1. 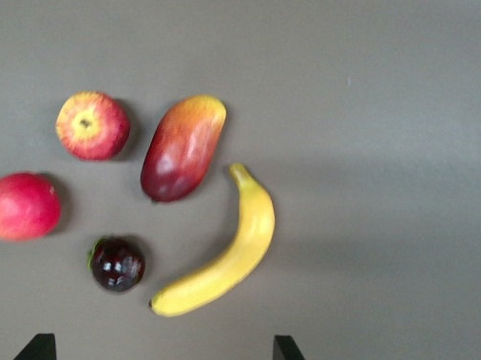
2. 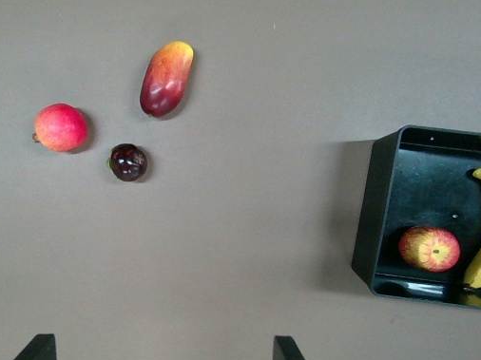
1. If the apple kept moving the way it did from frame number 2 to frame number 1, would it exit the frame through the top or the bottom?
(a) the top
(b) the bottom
a
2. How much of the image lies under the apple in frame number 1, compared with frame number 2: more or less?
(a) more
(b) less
a
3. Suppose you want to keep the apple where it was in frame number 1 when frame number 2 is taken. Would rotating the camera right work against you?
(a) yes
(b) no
b
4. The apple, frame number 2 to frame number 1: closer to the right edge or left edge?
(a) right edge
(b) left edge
b
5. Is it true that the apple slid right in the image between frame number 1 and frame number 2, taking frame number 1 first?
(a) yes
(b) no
a
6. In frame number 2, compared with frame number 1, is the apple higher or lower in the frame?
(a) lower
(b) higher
a
